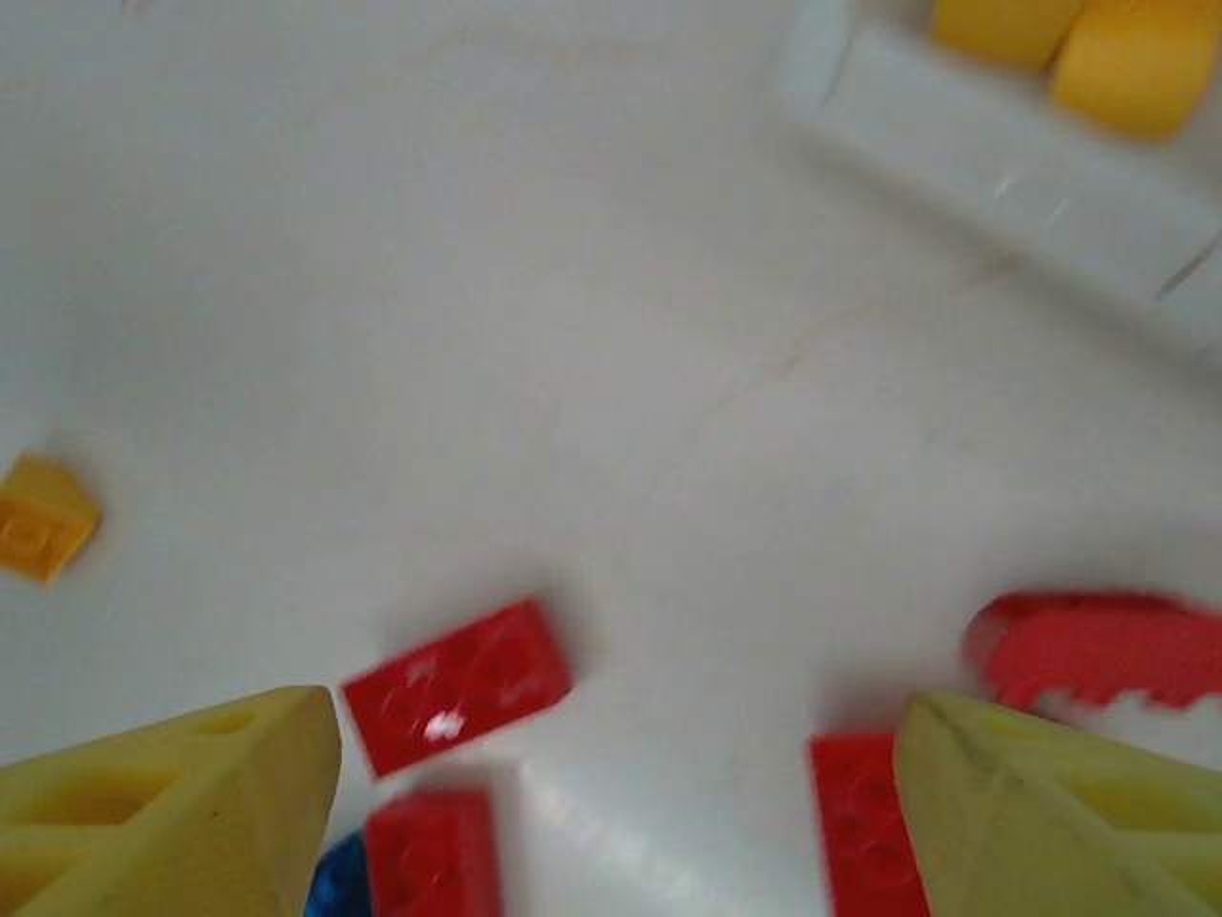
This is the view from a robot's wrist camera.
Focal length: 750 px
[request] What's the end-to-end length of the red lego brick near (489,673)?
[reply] 6.6 cm
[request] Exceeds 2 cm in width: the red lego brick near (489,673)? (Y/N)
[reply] Y
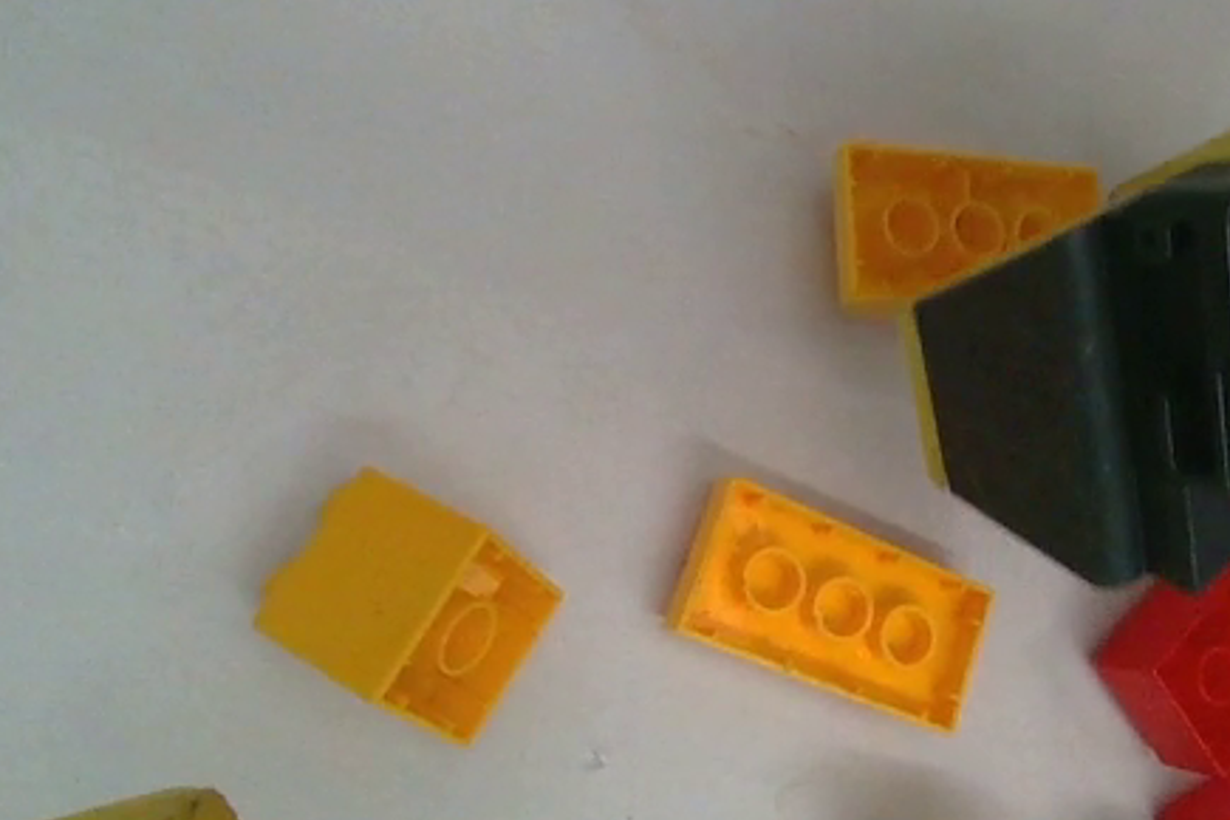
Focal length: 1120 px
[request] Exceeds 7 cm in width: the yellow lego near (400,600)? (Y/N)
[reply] N
